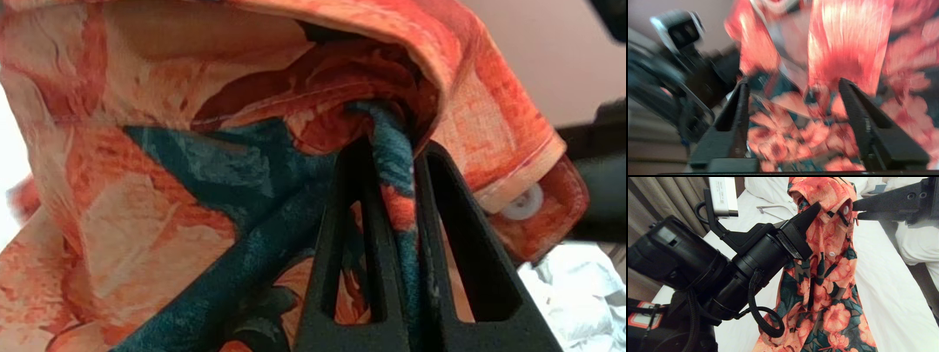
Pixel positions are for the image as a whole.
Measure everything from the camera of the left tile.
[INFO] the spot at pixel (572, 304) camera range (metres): 1.135
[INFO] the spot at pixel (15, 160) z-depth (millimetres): 703
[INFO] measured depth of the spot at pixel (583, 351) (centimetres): 106.0
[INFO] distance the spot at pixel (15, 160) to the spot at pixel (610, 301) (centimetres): 134.4
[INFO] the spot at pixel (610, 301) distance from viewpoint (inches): 54.5
